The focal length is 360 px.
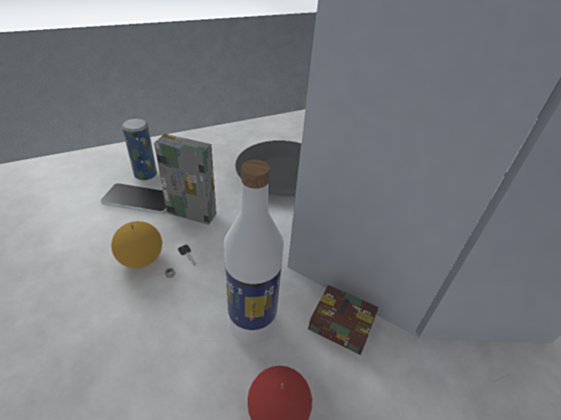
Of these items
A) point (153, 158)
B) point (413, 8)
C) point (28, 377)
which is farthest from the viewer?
point (153, 158)

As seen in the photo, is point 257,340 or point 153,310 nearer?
point 257,340

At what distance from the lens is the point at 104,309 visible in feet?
1.922

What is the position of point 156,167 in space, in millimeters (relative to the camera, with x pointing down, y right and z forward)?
(-99, -292, 852)

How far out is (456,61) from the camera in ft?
1.135

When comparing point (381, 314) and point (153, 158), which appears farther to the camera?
point (153, 158)

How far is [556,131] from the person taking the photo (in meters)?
0.335

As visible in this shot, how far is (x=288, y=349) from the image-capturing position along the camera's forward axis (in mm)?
553

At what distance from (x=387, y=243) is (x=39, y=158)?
842 millimetres

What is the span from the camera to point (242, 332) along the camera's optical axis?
53.9 cm

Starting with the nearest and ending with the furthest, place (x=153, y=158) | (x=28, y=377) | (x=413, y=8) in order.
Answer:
(x=413, y=8), (x=28, y=377), (x=153, y=158)

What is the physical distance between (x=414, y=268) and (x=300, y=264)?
8.14 inches

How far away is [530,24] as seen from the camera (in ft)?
0.992

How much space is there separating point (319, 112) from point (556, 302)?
428mm

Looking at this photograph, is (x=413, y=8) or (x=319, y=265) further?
(x=319, y=265)

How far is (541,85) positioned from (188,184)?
0.551 metres

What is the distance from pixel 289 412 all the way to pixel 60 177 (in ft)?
2.384

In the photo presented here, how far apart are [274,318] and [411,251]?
0.221 meters

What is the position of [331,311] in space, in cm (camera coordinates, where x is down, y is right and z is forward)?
(16.1, 8.0, 57.3)

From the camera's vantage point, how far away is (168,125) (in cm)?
255.0

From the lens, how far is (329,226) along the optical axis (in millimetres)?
558

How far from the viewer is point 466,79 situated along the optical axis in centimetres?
34.9

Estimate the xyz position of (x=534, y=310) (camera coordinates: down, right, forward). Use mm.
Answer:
(146, 367, 527)
